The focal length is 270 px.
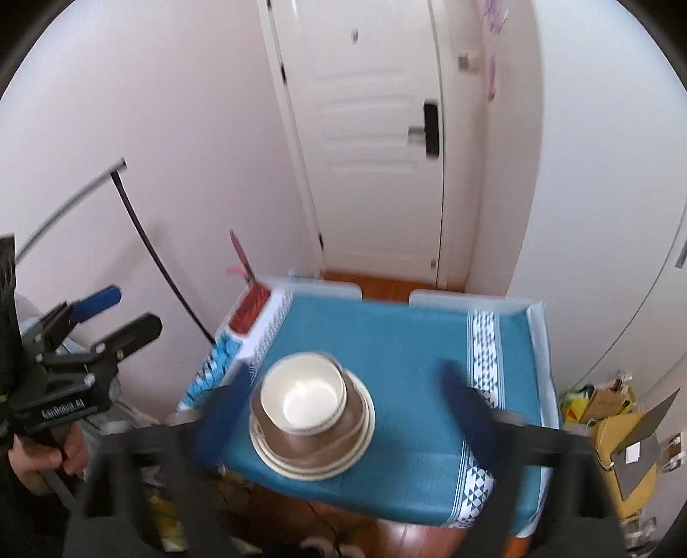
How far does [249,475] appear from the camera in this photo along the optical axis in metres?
0.289

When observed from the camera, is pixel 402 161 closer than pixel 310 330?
No

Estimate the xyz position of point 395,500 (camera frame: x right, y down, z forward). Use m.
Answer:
(0.065, 0.272, 0.235)

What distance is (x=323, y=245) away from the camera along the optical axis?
1.585m

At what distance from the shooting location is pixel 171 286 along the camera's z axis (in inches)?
21.61

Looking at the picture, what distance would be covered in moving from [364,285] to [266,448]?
131.4 centimetres

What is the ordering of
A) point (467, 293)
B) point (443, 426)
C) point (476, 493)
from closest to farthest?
1. point (476, 493)
2. point (443, 426)
3. point (467, 293)

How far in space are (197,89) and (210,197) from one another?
0.412 meters

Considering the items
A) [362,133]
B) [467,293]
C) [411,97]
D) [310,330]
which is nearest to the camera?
[310,330]

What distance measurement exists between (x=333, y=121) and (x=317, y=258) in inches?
33.00

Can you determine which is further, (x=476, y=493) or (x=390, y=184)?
(x=390, y=184)

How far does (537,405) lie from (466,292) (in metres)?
1.111

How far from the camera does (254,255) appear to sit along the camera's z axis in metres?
1.098

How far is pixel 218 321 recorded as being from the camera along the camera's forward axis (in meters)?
0.939

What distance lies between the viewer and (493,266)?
73.7cm

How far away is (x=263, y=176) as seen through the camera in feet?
3.483

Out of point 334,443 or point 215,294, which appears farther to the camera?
point 215,294

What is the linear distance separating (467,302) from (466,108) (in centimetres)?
92.0

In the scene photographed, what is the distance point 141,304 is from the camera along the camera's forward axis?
0.612 metres

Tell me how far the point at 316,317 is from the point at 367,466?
0.290 m

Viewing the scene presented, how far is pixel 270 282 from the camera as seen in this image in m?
0.559

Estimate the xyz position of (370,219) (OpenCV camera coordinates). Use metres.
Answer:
(0.140, -0.315, 1.363)

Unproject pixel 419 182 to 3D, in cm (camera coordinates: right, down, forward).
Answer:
(35.7, -45.6, 114.4)
